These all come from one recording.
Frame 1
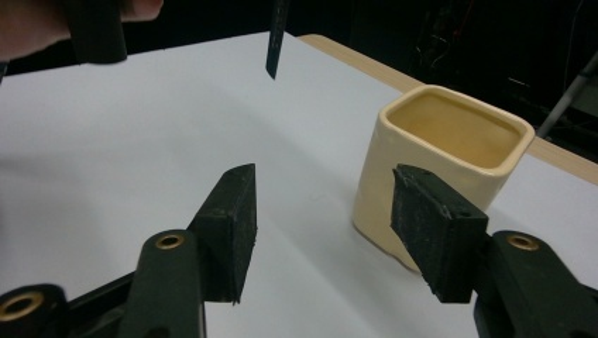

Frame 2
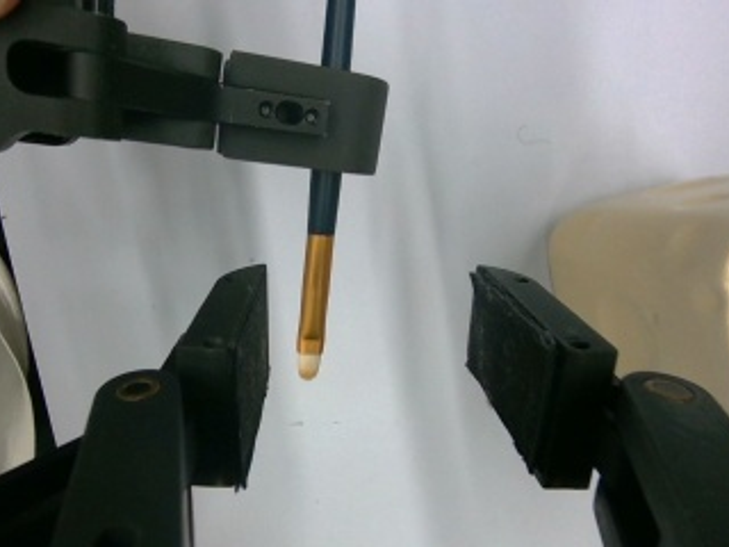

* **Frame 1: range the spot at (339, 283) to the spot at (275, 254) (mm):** 53
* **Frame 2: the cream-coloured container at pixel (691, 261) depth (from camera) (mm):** 141
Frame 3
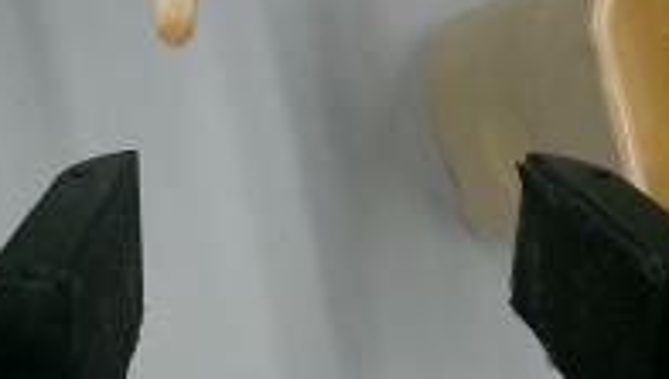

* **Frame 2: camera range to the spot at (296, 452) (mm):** 241
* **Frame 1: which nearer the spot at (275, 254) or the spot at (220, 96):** spot at (275, 254)
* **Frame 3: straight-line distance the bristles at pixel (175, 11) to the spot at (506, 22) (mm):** 114
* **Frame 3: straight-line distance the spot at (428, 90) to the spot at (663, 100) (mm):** 77
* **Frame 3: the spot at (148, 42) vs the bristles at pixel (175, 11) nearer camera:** bristles at pixel (175, 11)
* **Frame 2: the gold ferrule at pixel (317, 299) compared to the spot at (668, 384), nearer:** spot at (668, 384)
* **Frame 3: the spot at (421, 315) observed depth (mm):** 270
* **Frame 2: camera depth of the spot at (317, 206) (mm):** 124
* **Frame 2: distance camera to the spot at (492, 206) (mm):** 232
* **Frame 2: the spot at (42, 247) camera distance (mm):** 219
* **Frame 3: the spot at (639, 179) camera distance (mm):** 163
